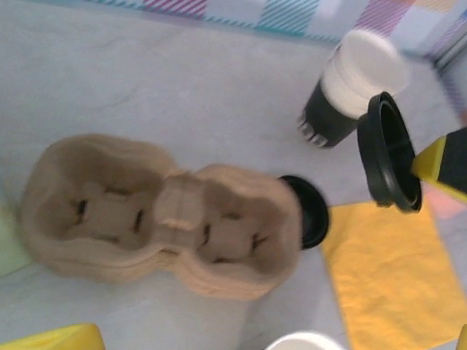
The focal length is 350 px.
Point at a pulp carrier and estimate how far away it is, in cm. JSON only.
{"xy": [148, 218], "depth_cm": 28.8}
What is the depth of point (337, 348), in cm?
26.5
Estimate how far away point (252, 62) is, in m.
0.51
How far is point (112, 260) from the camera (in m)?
0.24
